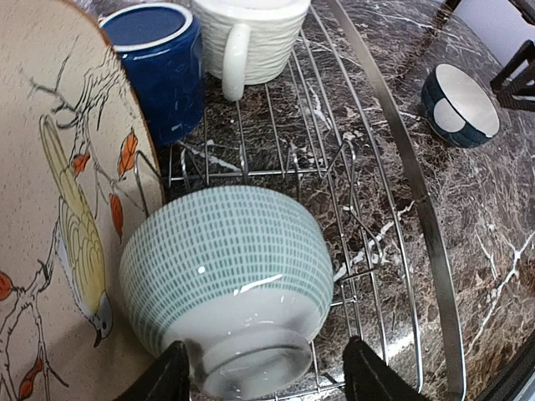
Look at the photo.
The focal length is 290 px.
The remaining forward travel before the fingers are even with the dish rack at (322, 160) is twenty centimetres.
The side-to-side move that centers the gripper on the navy mug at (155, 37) is seven centimetres to the left.
Aligning the fingers with the navy mug, as seen in the wrist camera, takes a vertical move of twelve centimetres up.
